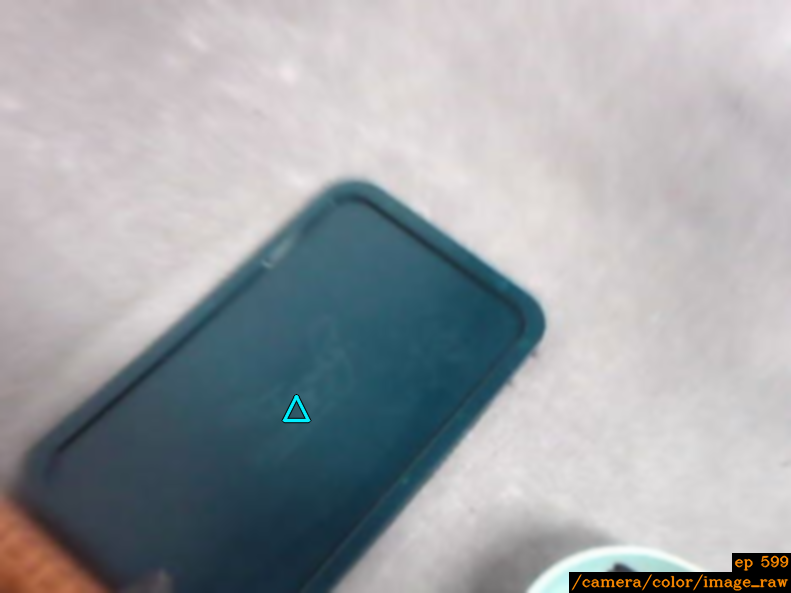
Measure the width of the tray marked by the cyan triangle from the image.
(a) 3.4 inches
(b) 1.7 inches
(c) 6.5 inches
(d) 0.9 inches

c

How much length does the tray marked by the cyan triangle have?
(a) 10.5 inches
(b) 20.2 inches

a

